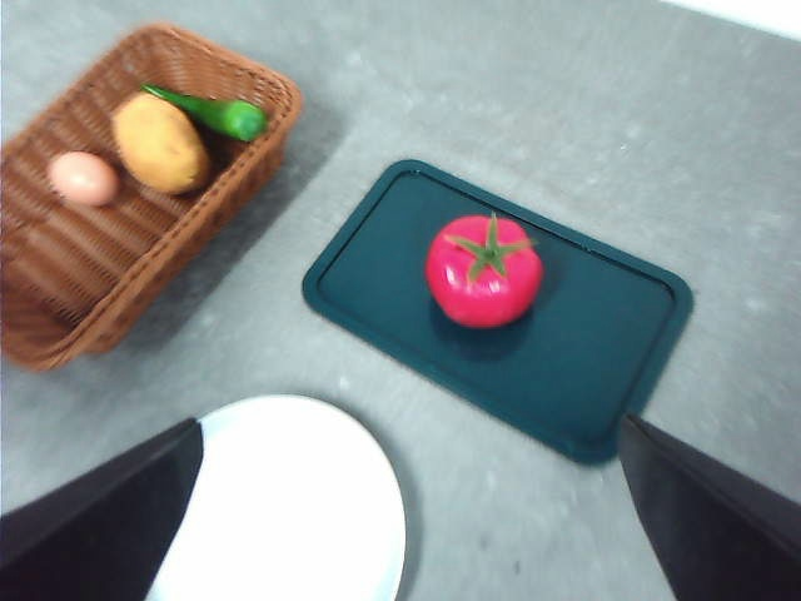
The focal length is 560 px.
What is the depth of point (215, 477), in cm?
39.3
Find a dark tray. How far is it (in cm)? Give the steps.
Pixel: (613, 339)
Endpoints: (350, 214), (655, 385)
Size in pixels = sqrt((655 - 350)**2 + (385 - 214)**2) = 350 px
Physical size ~ 26.6 cm
Distance = focal length * physical size / size in pixels = 560 * 26.6 / 350 = 42.6 cm
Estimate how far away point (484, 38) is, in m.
0.551
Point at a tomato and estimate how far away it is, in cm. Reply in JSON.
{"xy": [484, 271], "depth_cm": 36.9}
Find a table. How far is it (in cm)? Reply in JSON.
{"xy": [701, 150], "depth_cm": 47.6}
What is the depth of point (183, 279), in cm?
46.7
